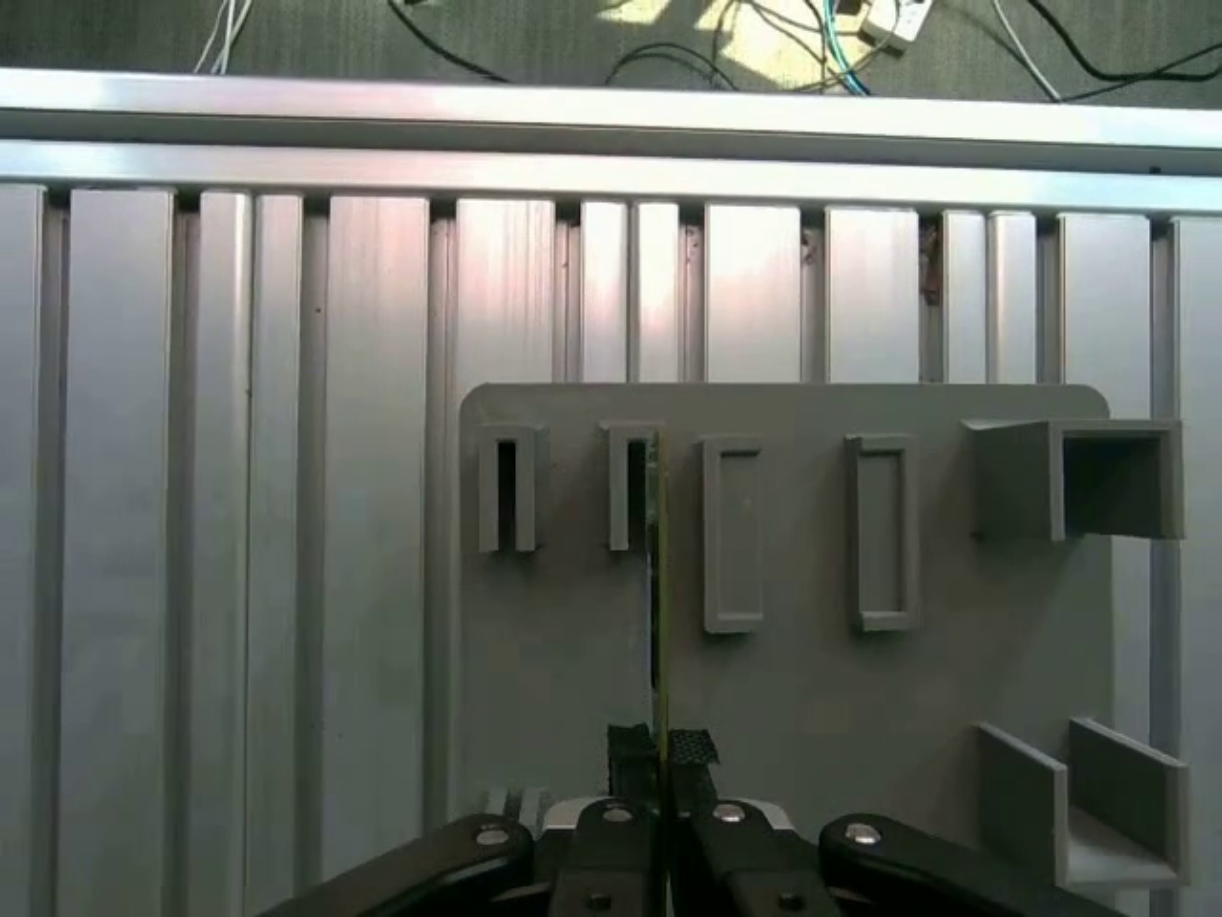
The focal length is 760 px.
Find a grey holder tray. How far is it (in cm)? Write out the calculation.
Location: (892, 549)
Endpoints: (463, 637), (1110, 637)
Apparent size = 1110 − 463 = 647 px
Actual size ≈ 20.5 cm
Distance from the camera = focal length × actual size / apparent size = 760 × 20.5 / 647 = 24.1 cm
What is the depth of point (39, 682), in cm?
23.0
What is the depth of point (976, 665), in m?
0.237
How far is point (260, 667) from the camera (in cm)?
23.3
